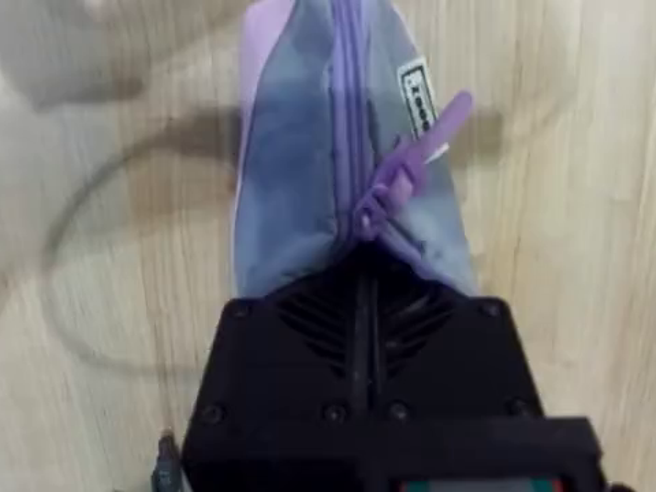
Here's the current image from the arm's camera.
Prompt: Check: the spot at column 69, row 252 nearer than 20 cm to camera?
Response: No.

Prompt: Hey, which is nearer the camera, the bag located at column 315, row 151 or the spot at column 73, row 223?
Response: The bag located at column 315, row 151.

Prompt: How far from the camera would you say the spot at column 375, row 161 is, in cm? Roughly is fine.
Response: 18 cm.

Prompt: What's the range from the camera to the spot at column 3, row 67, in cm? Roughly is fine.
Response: 23 cm.

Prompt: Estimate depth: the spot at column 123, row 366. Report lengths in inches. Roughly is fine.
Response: 11 in.

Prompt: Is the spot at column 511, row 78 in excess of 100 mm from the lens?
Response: Yes.

